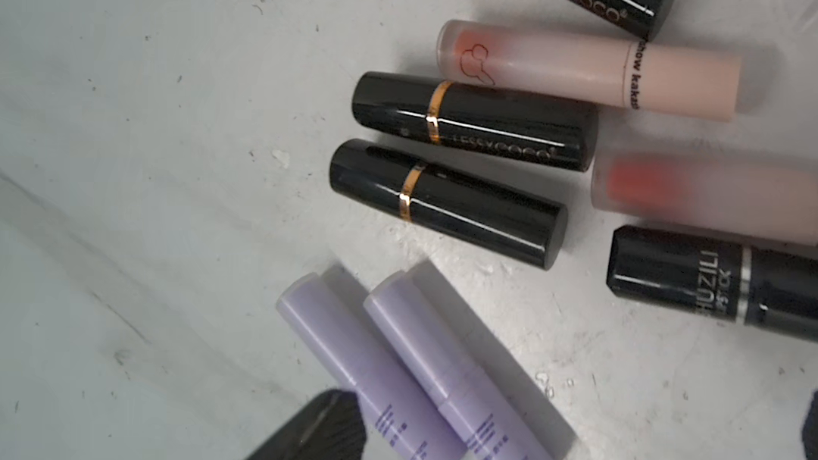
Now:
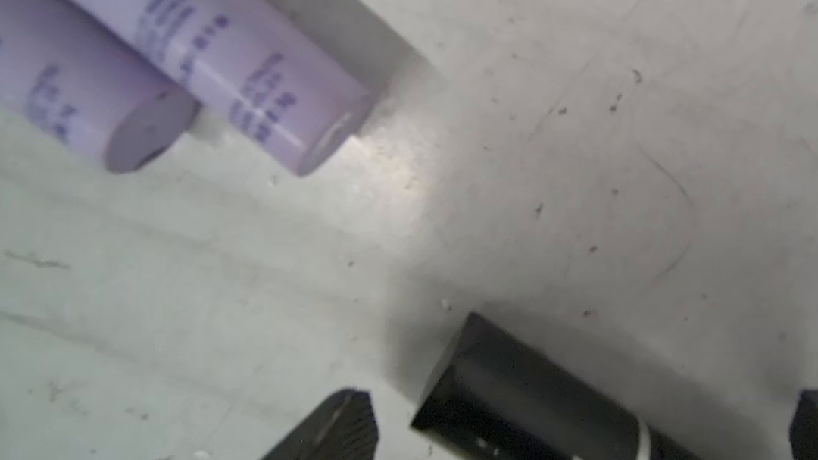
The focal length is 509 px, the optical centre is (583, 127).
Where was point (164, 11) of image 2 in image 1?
[483, 433]
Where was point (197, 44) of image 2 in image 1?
[494, 450]
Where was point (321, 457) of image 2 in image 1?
on the gripper
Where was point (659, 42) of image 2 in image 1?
out of view
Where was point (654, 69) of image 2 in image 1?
out of view
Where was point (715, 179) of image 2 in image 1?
out of view
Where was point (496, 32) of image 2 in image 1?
[626, 445]
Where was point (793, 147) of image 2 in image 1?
out of view
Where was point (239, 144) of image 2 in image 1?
out of view
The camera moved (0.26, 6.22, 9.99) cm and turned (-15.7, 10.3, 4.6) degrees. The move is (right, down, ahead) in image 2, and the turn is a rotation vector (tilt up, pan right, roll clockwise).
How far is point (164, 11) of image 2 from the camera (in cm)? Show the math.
Same point in image 1: (483, 433)
Lens distortion: small, but non-square pixels can throw off triangulation
Depth by eye: about 7.1 cm
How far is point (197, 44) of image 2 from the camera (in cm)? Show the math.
Same point in image 1: (494, 450)
Lens distortion: small, but non-square pixels can throw off triangulation
Depth by eye: about 7.1 cm
